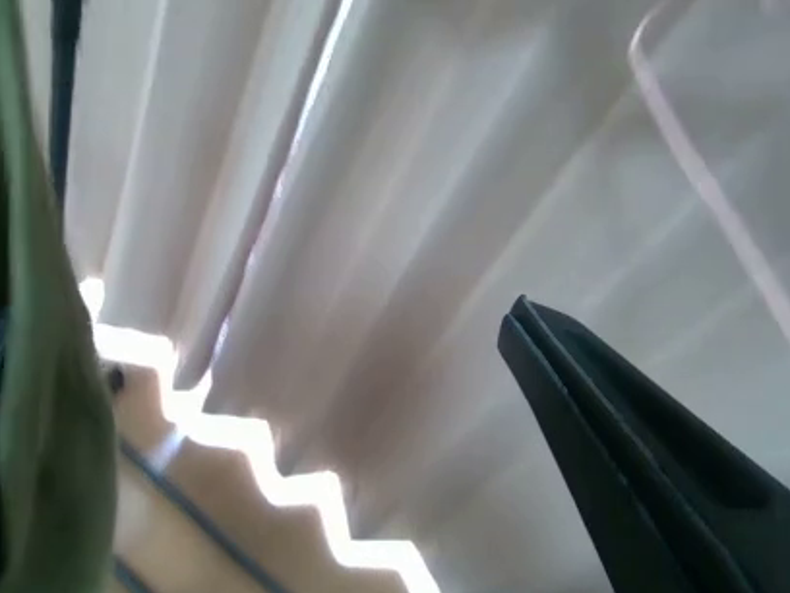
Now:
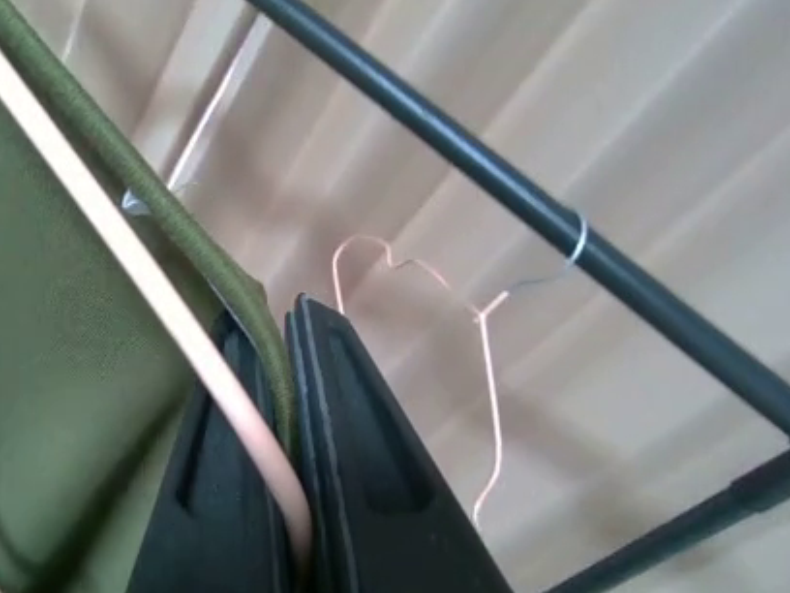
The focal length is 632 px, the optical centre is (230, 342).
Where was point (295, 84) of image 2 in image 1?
out of view
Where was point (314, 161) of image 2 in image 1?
out of view
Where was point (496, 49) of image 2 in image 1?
out of view
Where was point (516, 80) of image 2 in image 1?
out of view
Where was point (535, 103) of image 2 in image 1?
out of view
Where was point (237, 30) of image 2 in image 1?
out of view
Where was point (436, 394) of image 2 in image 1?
[760, 234]
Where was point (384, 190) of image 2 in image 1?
out of view
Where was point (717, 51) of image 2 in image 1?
out of view
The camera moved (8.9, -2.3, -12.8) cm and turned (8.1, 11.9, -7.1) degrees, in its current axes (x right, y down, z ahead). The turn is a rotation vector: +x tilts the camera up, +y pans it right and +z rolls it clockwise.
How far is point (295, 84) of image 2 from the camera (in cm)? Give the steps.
Same point in image 1: out of view, so can't triangulate
Estimated depth ≈ 63.6 cm
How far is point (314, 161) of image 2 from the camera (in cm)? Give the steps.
Same point in image 1: out of view, so can't triangulate
Estimated depth ≈ 67.0 cm
